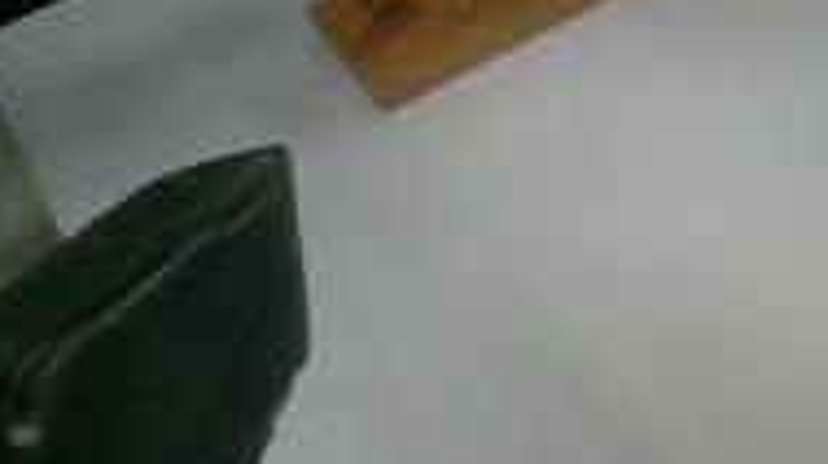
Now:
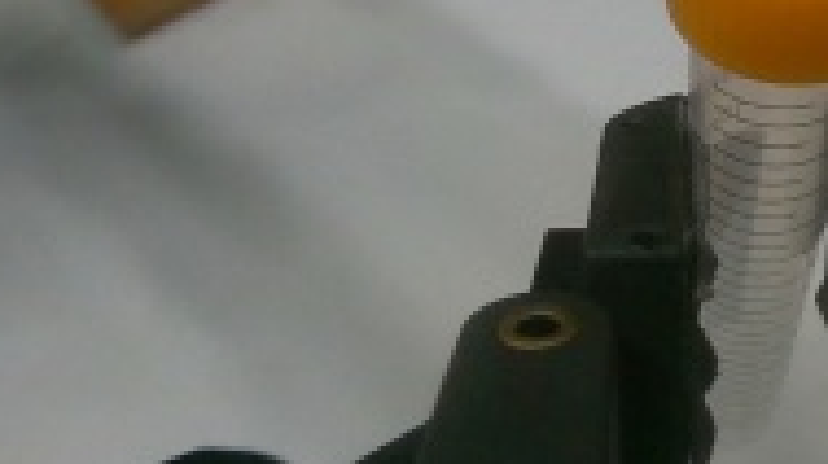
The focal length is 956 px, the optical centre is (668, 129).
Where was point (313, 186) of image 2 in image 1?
[562, 261]
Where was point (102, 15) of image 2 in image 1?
[363, 86]
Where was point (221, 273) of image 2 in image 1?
[473, 346]
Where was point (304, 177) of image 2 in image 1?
[553, 252]
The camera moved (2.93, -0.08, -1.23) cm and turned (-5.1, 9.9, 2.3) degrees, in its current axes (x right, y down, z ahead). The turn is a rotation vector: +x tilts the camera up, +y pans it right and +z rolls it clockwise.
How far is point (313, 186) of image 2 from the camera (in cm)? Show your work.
In image 1: (562, 261)
Lens distortion: small
With the camera's turn undone = (562, 261) rotated by (5.1, -9.9, -2.3) degrees = (395, 186)
Shift in x = 395 - 313 = 82 px
Pixels from centre = 395 - 668 = -273 px
Depth = (focal length * move right - pixels from centre * move ahead) / shift = (956 * 2.93 - (-273) * (-1.23)) / 82 = (2801.08 - 335.79) / 82 = 2465.29 / 82 = 30.1 cm
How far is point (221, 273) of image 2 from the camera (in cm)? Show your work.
In image 1: (473, 346)
Lens distortion: small
With the camera's turn undone = (473, 346) rotated by (5.1, -9.9, -2.3) degrees = (305, 278)
Shift in x = 305 - 221 = 84 px
Pixels from centre = 305 - 668 = -363 px
Depth = (focal length * move right - pixels from centre * move ahead) / shift = (956 * 2.93 - (-363) * (-1.23)) / 84 = (2801.08 - 446.49) / 84 = 2354.59 / 84 = 28.0 cm
